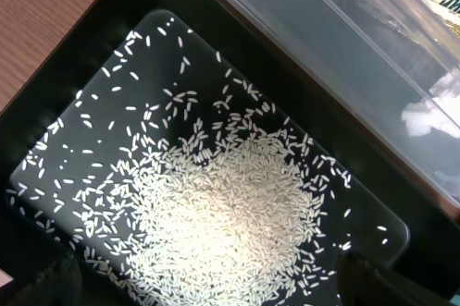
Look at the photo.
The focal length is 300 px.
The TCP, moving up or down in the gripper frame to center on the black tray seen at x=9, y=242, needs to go 2.1 in down.
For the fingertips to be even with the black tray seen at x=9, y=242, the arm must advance 2.8 in.
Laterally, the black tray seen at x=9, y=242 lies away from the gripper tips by 4.7 in to the left.
